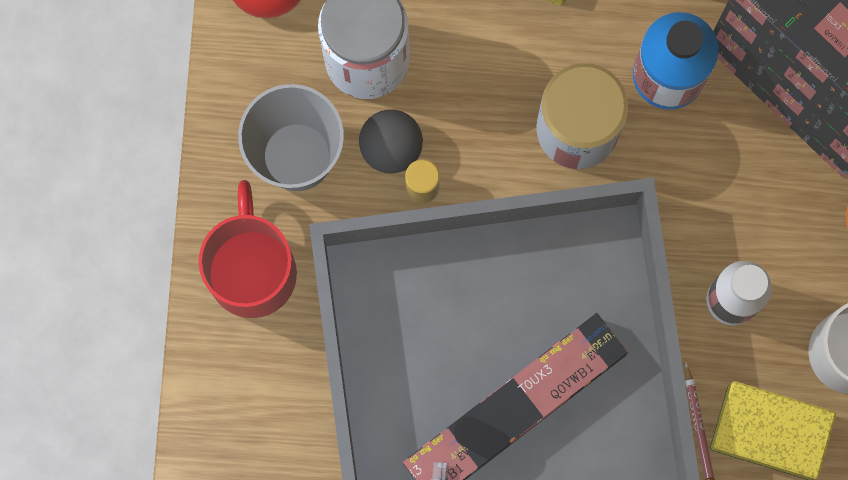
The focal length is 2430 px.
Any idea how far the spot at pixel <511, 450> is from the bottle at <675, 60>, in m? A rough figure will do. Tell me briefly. Roughly 0.4 meters.
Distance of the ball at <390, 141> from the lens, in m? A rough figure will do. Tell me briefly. It's roughly 2.1 meters from the lens.
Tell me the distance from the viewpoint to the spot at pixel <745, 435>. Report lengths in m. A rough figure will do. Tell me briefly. Roughly 2.1 meters.
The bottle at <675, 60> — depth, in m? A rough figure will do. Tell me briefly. The bottle at <675, 60> sits about 2.1 meters away.
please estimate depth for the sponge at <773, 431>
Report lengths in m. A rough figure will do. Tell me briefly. Estimated at 2.1 meters.
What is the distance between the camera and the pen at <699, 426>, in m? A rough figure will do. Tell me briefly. It's 2.1 meters away.
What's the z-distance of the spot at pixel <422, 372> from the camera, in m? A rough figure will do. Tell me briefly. It's about 2.1 meters away.
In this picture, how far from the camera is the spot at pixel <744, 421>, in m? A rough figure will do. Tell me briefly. Depth: 2.1 meters.
